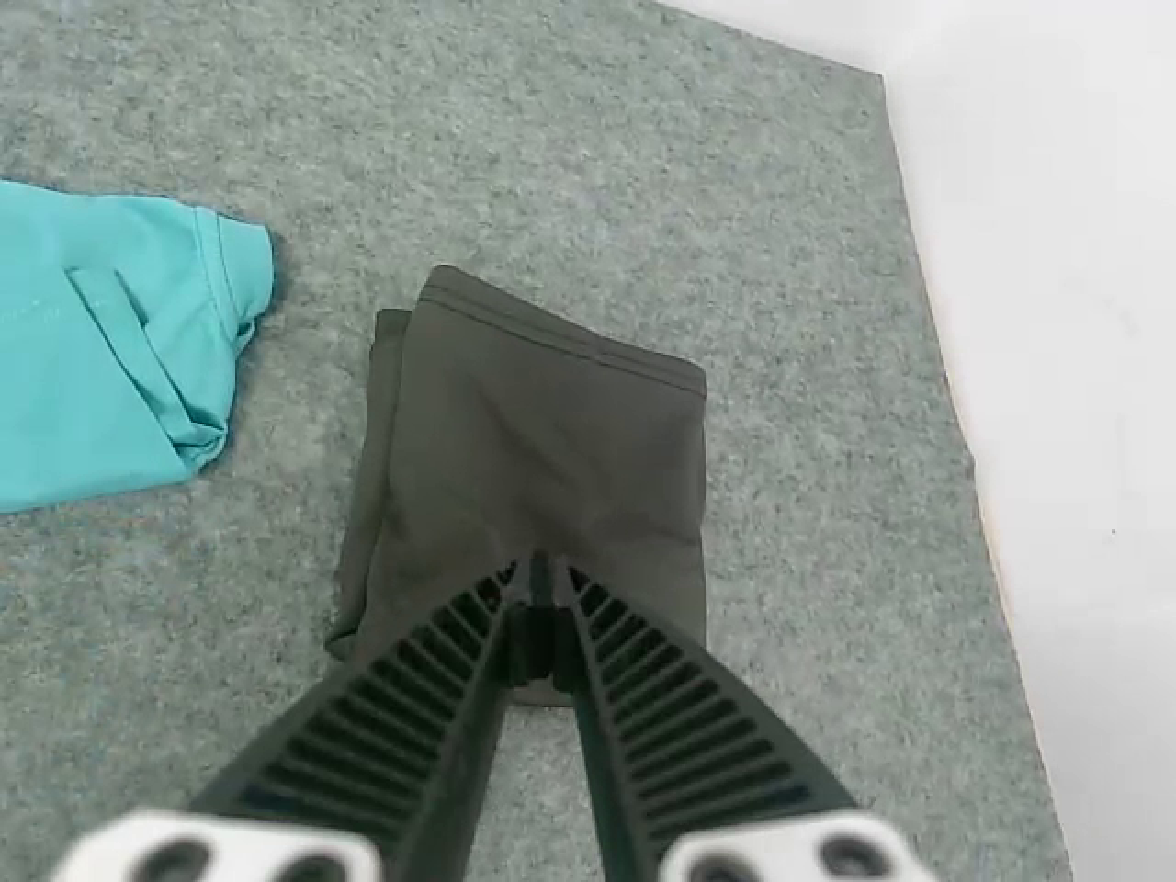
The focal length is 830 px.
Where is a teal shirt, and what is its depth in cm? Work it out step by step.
Position in the image: (133, 294)
Edge pixels: (136, 197), (136, 487)
Size in the image = 487 - 197 = 290 px
True size ≈ 11.7 cm
Distance from the camera = focal length · true size / size in the image = 830 · 11.7 / 290 = 33.5 cm
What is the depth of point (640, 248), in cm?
46.3
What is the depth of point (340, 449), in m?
0.353
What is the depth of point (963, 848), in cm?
43.5
